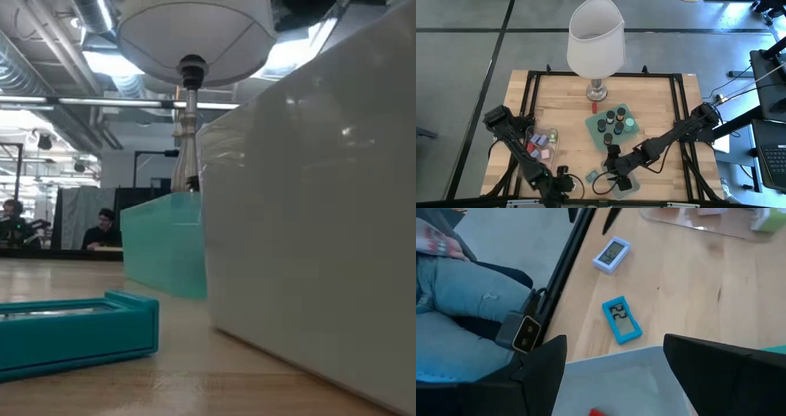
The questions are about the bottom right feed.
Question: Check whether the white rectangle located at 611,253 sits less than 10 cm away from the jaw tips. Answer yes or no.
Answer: No

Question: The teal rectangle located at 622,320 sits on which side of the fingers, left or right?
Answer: Right

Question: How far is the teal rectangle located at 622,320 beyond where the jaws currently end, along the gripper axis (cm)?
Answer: About 14.5 cm

